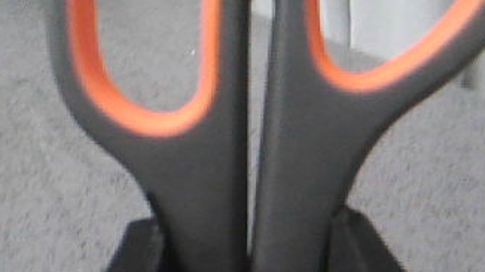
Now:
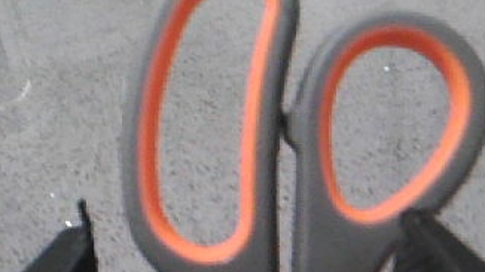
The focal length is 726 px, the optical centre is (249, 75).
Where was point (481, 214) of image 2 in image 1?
out of view
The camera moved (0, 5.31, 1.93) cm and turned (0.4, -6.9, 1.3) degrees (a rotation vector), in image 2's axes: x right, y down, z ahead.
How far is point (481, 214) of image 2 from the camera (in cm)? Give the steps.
In image 1: out of view, so can't triangulate
Estimated depth ~ 32.9 cm
